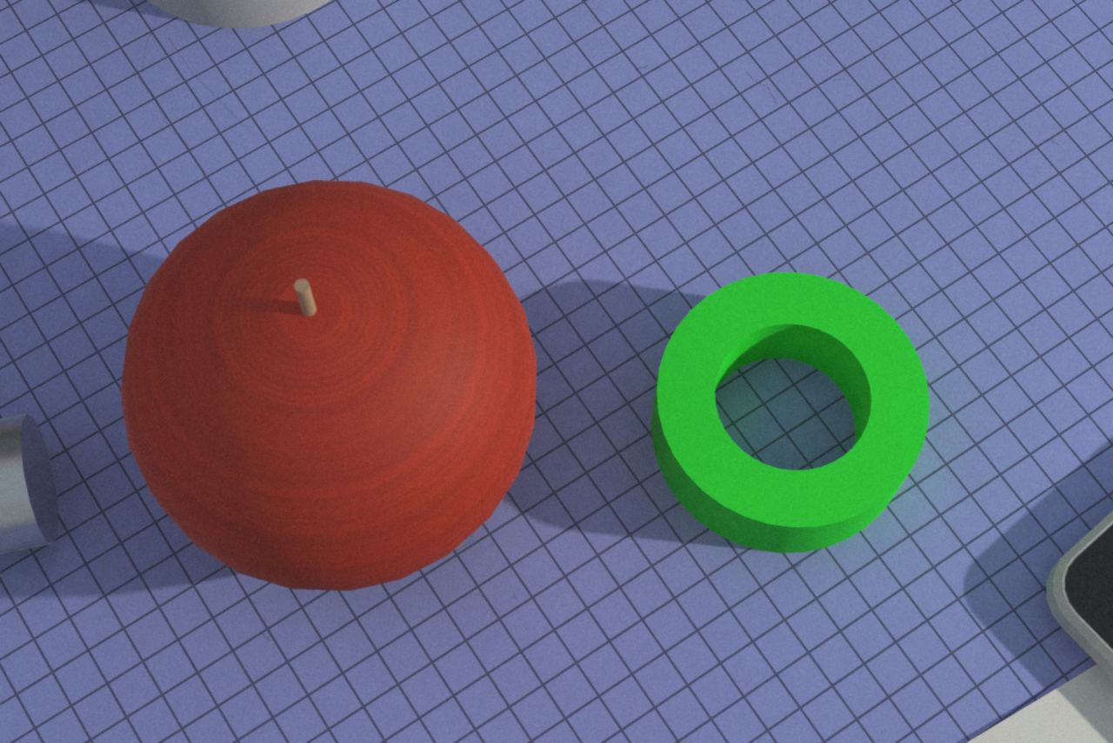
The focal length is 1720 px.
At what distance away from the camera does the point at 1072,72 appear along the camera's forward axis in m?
0.402

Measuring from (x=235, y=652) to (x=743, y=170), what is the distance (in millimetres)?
155

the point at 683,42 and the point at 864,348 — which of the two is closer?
the point at 864,348

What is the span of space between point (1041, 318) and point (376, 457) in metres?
0.162

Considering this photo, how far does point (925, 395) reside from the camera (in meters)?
0.351

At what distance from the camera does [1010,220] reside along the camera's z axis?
0.388m

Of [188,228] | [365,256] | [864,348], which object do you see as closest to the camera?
[365,256]

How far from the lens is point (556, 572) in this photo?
35.7 cm

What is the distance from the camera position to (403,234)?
1.017 ft

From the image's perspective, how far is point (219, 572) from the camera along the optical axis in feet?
1.167

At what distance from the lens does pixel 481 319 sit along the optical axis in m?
0.310

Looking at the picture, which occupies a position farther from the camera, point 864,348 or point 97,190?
point 97,190

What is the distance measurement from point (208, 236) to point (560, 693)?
116 millimetres

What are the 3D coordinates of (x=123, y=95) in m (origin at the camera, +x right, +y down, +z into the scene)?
(-0.100, -0.064, 0.397)

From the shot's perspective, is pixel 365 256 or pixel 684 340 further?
pixel 684 340

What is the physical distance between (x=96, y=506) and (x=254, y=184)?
0.081 metres

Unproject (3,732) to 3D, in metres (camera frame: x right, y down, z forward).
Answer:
(-0.111, 0.072, 0.343)

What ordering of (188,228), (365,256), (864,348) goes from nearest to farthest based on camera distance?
(365,256), (864,348), (188,228)

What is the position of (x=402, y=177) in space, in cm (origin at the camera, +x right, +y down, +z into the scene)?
(-3.5, -4.4, 39.0)

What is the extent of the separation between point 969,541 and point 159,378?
170 millimetres

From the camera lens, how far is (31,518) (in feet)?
1.109

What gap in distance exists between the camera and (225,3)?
1.293 ft
